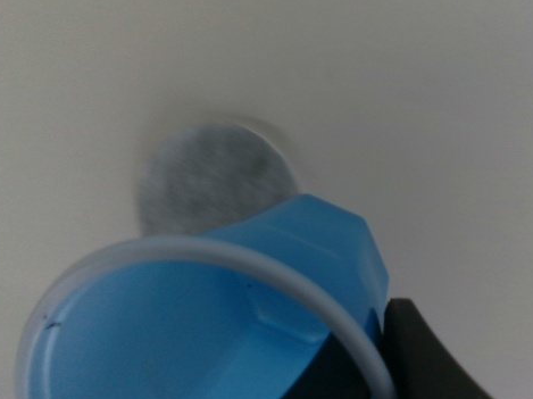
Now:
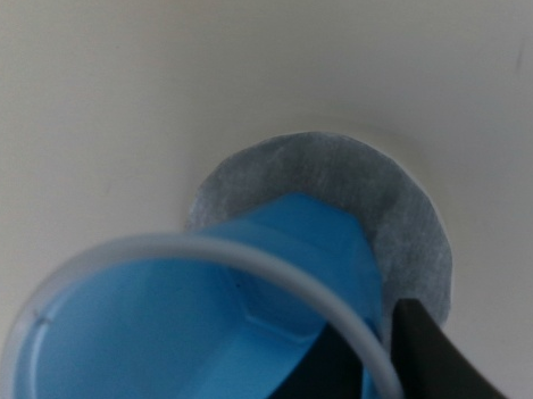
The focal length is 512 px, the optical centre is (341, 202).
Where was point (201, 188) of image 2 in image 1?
[148, 169]
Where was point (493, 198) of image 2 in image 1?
[322, 166]
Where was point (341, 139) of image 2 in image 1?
[232, 134]
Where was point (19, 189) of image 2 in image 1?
[29, 177]
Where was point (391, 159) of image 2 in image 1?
[261, 145]
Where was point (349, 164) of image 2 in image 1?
[237, 149]
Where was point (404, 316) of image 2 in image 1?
on the gripper
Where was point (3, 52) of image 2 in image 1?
[21, 90]
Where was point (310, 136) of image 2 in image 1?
[214, 134]
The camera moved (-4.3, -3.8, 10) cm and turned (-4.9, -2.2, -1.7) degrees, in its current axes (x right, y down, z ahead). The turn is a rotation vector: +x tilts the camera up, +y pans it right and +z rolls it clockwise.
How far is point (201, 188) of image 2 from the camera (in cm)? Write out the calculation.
Match in image 1: (148, 169)
Lens distortion: small
Without the rotation = (148, 169) rotated by (4.9, 2.2, 1.7) degrees = (170, 120)
Shift in y = 120 - 188 = -68 px
Pixels from centre = 120 - 202 = -82 px
Depth = (focal length × move down - pixels from centre × move ahead) / shift = (512 × (-3.8) - (-82) × 10) / (-68) = (-1945.6 - (-820)) / (-68) = -1125.6 / (-68) = 16.6 cm
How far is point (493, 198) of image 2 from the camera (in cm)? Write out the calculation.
Match in image 1: (322, 166)
Lens distortion: small
Without the rotation = (322, 166) rotated by (4.9, 2.2, 1.7) degrees = (343, 121)
Shift in x = 343 - 493 = -150 px
Pixels from centre = 343 - 341 = 2 px
Depth = (focal length × move right - pixels from centre × move ahead) / shift = (512 × (-4.3) - 2 × 10) / (-150) = (-2201.6 - 20) / (-150) = -2221.6 / (-150) = 14.8 cm
